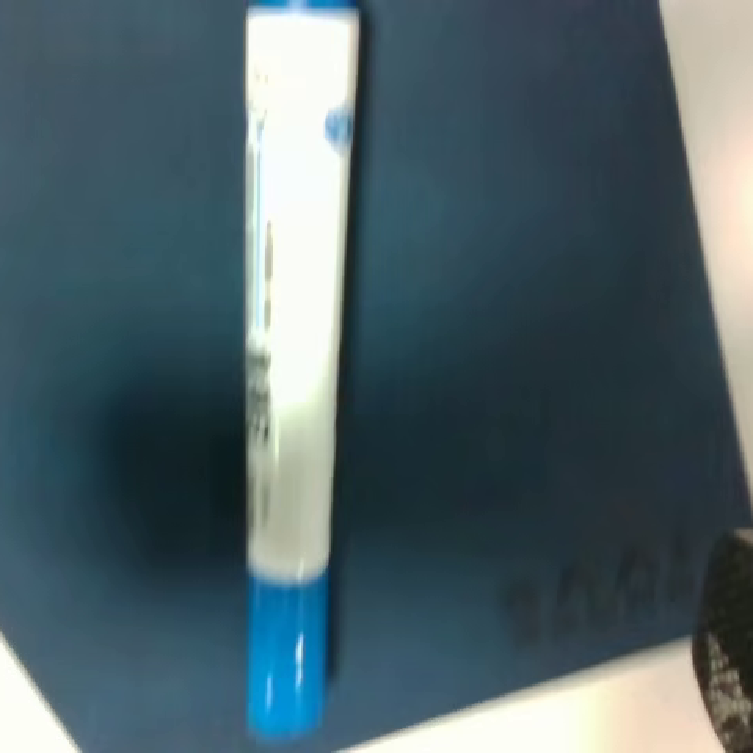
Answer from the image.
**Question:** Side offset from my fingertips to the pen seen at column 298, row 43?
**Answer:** Right by 0.2 centimeters.

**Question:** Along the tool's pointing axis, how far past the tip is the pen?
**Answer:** Around 5.2 centimeters.

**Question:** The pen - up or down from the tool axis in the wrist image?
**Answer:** Up.

